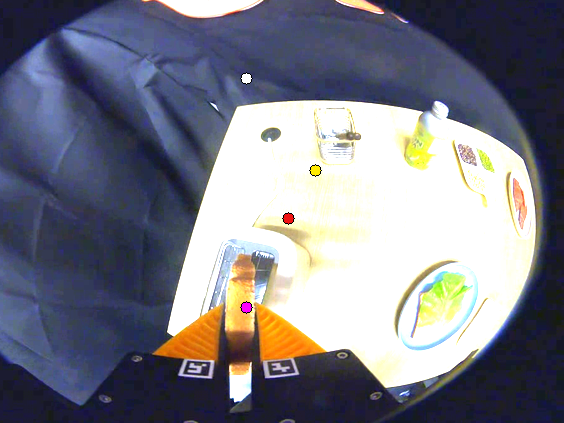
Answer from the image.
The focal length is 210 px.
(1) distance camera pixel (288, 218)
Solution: 44.6 cm.
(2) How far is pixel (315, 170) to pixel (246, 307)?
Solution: 40.9 cm.
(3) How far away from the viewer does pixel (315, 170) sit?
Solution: 46.5 cm.
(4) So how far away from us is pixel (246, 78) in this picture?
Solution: 69.0 cm.
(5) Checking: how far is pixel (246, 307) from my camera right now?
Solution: 10.8 cm.
